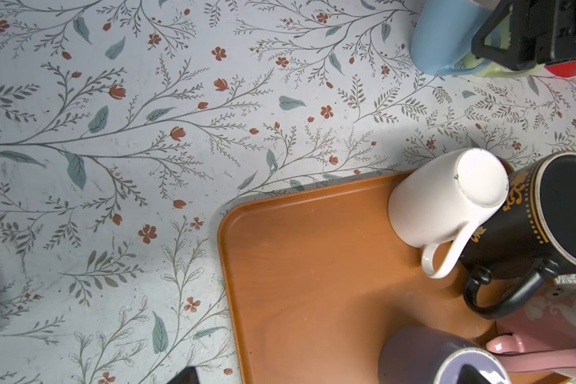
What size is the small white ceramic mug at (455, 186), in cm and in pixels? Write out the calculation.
True span ≈ 11.5 cm
Opposite edges: (410, 245), (484, 150)
Apparent span = √((484 - 410)² + (245 - 150)²) = 120 px
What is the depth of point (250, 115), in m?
0.31
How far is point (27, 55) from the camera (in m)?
0.27
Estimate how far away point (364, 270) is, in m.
0.29
